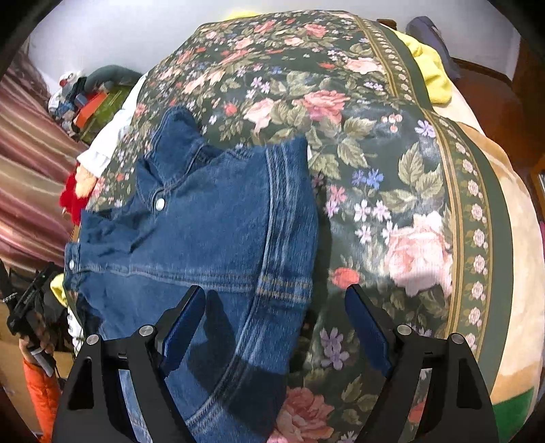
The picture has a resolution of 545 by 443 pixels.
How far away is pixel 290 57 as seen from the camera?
219 millimetres

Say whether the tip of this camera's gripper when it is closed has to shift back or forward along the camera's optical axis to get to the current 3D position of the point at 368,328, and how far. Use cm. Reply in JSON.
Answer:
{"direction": "back", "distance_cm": 4.8}

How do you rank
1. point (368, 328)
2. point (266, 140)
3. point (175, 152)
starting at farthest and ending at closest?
point (175, 152) → point (266, 140) → point (368, 328)

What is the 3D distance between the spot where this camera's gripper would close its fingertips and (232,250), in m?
0.037

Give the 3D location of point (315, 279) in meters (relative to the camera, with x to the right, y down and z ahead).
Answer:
(0.029, 0.035, 0.145)

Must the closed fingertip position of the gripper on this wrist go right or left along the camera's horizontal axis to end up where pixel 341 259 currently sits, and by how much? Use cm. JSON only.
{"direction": "right", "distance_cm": 4.8}

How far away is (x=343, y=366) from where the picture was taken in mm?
114

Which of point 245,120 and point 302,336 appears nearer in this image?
point 302,336

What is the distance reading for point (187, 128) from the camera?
21.2 cm

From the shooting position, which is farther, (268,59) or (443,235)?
(268,59)

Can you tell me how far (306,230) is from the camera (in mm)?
130

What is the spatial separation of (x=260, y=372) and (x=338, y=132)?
0.198m

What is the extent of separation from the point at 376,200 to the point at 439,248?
62mm

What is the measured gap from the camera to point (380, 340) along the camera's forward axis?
0.222 feet

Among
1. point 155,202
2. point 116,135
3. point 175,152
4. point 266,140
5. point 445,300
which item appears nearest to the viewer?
point 445,300

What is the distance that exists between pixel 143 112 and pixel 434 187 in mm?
651

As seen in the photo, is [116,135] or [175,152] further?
[116,135]

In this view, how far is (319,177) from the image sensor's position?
17.3cm

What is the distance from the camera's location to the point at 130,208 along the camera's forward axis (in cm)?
30.5

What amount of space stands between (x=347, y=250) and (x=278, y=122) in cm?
14.0

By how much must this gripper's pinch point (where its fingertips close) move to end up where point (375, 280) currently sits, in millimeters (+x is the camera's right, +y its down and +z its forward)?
(70, -1, 4)

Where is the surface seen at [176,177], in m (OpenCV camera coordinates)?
(-0.132, -0.071, 0.254)

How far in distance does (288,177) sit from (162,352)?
11.9cm

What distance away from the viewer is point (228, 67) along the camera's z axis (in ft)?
0.767

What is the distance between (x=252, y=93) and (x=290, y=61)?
0.077 meters

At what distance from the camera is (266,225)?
0.127 m

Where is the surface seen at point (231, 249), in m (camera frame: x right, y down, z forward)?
(-0.029, 0.013, 0.134)
